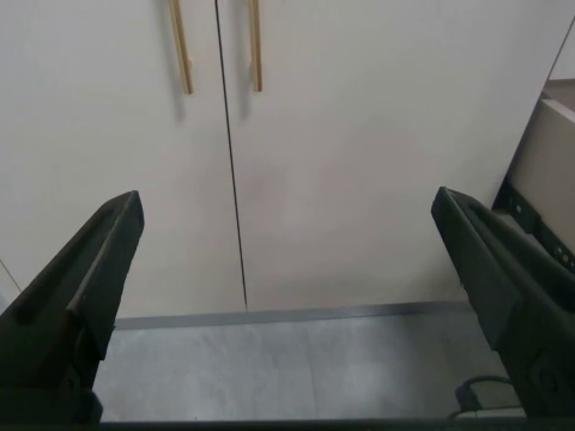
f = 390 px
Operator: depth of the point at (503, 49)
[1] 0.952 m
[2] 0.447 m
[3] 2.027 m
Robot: 2
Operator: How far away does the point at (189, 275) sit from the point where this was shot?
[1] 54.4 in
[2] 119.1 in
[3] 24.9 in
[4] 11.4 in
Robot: 3
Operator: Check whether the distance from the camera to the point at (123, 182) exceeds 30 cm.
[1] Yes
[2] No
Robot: 1
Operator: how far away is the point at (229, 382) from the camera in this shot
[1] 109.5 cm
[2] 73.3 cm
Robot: 2
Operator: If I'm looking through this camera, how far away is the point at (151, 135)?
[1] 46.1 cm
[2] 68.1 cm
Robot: 1
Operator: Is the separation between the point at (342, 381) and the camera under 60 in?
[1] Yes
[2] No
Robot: 1
